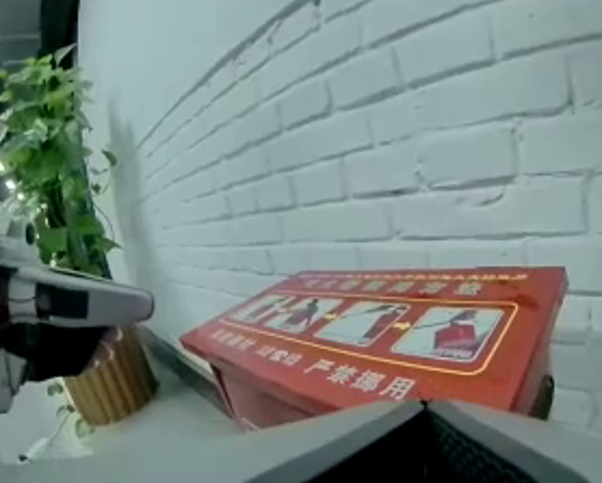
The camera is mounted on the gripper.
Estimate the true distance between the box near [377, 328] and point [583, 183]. Best guess: 22.8 centimetres.
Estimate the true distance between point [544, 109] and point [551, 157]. Best guess: 4.6 centimetres.
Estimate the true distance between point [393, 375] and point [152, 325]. Best guess: 192.4 centimetres.
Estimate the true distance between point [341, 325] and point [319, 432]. Best guess: 17.5 centimetres.
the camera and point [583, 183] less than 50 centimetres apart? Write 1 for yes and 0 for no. 1
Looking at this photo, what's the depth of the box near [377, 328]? Around 23.4 centimetres.
